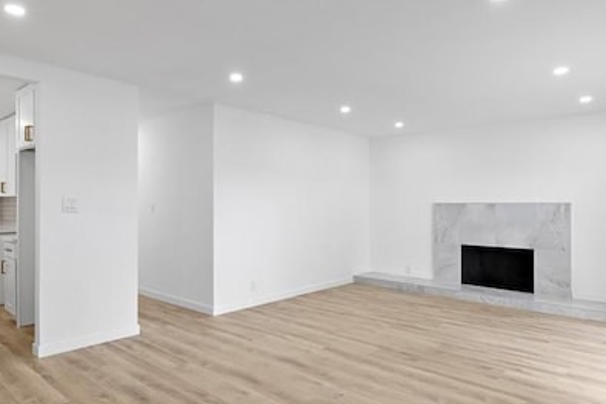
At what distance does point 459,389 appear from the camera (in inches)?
123

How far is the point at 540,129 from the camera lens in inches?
244

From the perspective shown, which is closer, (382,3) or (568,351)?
(382,3)

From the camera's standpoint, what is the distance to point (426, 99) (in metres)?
5.08

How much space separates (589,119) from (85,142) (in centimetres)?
597

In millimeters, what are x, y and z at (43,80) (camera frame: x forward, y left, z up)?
(3592, 2232, 1042)

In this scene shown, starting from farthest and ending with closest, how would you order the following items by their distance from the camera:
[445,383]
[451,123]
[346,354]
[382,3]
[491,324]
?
1. [451,123]
2. [491,324]
3. [346,354]
4. [445,383]
5. [382,3]

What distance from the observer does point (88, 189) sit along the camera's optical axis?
385 cm

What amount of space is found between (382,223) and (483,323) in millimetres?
2955

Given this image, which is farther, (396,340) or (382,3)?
(396,340)

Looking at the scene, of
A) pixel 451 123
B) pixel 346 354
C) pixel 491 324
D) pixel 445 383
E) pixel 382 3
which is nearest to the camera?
pixel 382 3

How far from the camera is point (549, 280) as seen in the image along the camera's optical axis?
6058mm

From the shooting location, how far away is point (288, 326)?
465cm

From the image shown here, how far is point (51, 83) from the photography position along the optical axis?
364cm

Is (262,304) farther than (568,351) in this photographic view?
Yes

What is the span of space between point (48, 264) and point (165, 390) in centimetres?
158

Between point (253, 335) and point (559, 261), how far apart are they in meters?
4.29

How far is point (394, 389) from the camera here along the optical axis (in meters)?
3.10

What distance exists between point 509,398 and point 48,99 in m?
4.27

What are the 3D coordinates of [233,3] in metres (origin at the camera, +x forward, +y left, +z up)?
(2.62, 0.43, 1.19)

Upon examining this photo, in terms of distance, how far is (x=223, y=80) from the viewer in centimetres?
422

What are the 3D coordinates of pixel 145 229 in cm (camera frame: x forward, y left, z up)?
(598, 225, -39)

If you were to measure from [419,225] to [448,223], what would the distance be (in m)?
0.49
